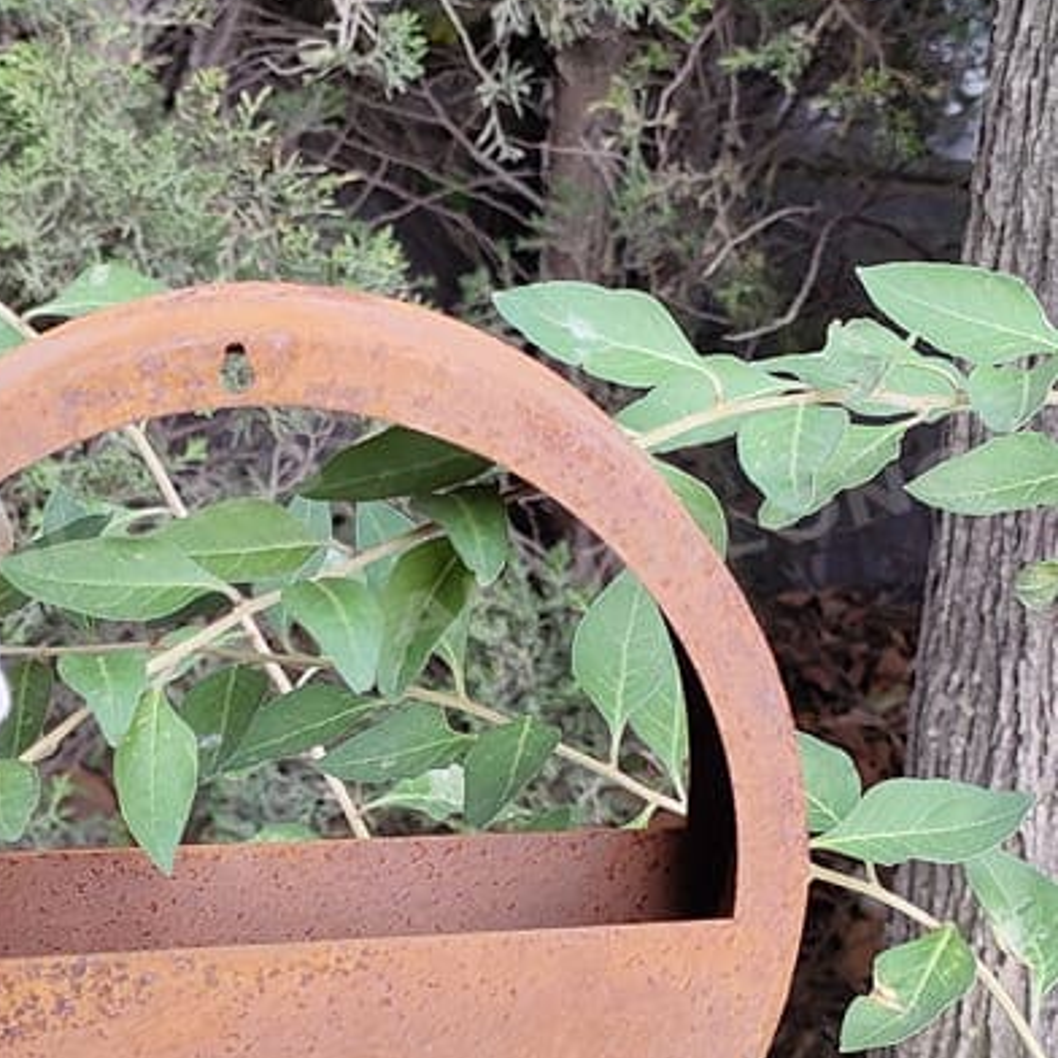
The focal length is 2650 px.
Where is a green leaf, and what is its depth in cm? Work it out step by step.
Location: (112, 576)
Edges: (1, 570), (219, 584)
Size in the image = sqrt((219 - 1)^2 + (584 - 570)^2) = 218 px
True size ≈ 5.6 cm
Depth = focal length * true size / size in the image = 2650 * 5.6 / 218 = 68.1 cm
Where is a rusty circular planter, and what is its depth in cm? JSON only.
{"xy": [309, 981], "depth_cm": 65.8}
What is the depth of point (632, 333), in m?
0.754
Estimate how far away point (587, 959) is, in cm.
66.7
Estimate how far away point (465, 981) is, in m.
0.664
